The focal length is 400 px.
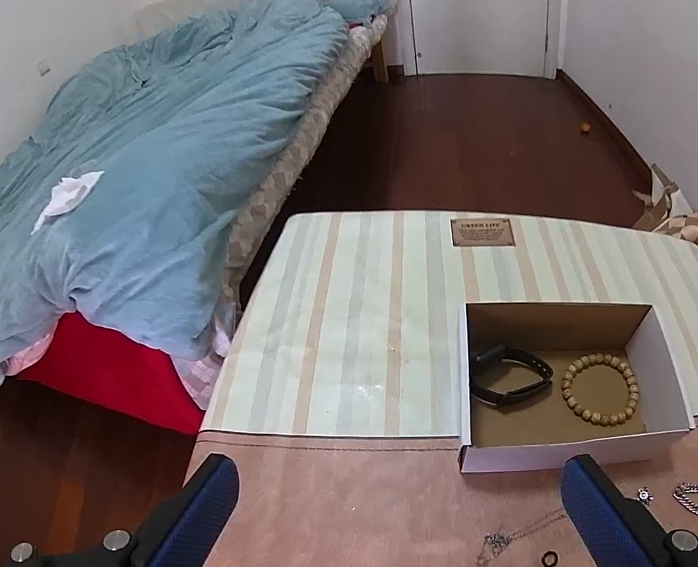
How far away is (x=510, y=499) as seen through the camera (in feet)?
0.824

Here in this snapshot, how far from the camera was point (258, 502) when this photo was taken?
0.288m

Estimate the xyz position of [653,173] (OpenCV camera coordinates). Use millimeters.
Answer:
(827, -351, 830)

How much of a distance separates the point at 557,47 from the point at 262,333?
2.431 metres

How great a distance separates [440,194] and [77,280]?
3.668 feet

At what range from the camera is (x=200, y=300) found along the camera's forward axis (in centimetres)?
43.1

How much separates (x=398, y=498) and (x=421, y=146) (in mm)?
1446

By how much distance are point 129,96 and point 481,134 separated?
145.5 centimetres

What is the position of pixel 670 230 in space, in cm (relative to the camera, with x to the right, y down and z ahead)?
(68.9, -14.8, 64.4)

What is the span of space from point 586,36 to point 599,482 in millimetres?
2211

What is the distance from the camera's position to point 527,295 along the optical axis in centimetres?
38.0

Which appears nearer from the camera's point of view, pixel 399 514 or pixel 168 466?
pixel 399 514

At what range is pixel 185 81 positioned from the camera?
37.64 inches

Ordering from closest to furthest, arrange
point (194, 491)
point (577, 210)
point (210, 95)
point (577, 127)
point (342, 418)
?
point (194, 491), point (342, 418), point (210, 95), point (577, 210), point (577, 127)

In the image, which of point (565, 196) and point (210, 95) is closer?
point (210, 95)

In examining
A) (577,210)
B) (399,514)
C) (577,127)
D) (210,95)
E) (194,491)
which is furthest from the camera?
(577,127)

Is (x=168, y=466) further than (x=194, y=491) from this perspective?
Yes

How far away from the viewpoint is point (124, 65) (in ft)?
4.852

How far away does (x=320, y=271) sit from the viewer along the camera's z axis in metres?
0.458

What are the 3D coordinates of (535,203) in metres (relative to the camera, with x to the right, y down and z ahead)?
(0.597, -0.280, 1.167)

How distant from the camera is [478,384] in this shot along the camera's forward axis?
0.320 metres

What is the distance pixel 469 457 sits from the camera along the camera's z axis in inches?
9.54

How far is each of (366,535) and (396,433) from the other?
0.090 meters
